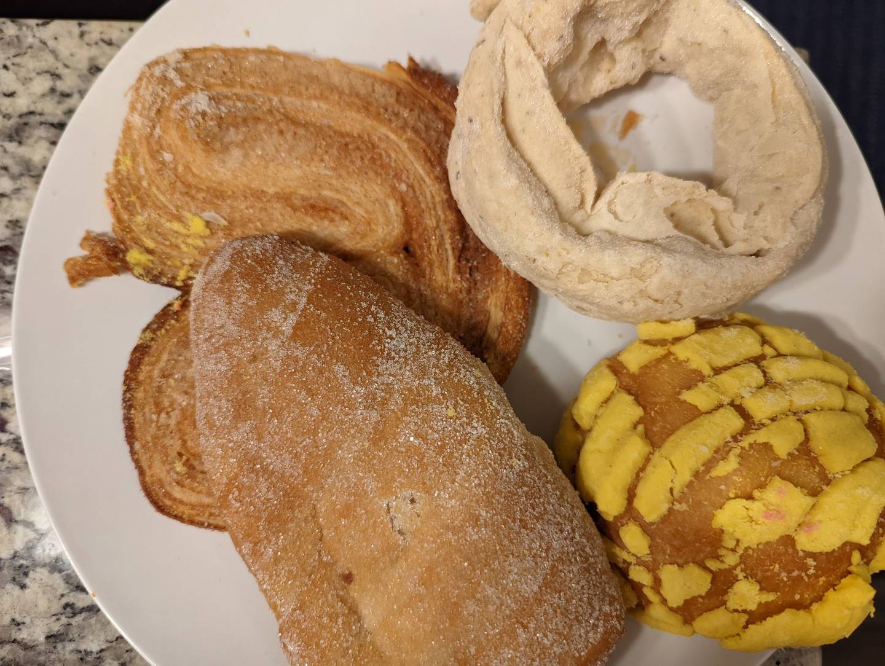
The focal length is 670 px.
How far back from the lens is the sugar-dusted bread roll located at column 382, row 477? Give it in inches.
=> 6.4 in.
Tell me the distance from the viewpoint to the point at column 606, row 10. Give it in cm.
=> 17.9 cm.
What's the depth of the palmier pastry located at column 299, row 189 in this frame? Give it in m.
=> 0.203 m.
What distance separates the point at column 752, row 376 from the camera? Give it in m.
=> 0.173 m.
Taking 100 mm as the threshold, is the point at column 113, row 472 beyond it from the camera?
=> Yes.
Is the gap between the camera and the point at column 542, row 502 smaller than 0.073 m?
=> No.
